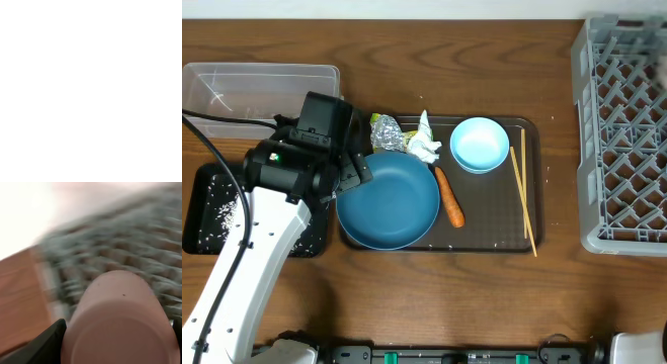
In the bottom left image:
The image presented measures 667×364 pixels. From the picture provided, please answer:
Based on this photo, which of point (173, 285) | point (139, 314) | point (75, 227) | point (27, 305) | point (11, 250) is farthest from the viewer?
point (11, 250)

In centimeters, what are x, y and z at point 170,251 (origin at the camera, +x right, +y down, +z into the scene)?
(21.1, -5.6, 41.0)

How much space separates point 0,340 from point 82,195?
16.64 inches

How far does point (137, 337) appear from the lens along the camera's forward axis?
3.22 inches

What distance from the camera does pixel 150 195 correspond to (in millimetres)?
433

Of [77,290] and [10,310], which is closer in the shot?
[77,290]

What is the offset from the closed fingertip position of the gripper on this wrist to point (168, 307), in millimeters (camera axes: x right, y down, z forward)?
(169, 48, 272)

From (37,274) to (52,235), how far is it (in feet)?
0.44

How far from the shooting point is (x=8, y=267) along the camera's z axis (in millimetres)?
517

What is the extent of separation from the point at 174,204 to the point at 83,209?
25.4 centimetres

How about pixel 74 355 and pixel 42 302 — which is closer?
pixel 74 355

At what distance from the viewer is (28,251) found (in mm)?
523

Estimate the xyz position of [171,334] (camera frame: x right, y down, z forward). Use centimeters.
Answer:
(4.2, 3.2, 8.0)

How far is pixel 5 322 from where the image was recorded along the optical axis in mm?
459

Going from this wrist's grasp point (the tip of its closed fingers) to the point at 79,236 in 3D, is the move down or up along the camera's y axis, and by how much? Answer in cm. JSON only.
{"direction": "up", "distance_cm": 13.1}

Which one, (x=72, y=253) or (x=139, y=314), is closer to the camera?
(x=139, y=314)

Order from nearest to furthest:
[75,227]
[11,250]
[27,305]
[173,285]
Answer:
[173,285] → [75,227] → [27,305] → [11,250]

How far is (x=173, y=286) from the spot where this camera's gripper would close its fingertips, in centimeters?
34.2

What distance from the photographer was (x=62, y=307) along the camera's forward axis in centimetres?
35.8

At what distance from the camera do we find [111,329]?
8.4cm

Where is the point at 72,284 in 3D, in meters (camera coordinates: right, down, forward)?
(-0.047, 0.029, 0.437)

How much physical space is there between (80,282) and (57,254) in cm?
9.8

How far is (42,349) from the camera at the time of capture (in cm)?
7.4

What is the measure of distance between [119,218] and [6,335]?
0.42m

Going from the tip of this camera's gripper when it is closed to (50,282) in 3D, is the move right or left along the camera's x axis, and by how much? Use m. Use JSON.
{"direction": "left", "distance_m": 0.096}

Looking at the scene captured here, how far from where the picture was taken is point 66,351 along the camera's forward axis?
8.7cm

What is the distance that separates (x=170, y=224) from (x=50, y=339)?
17.90 inches
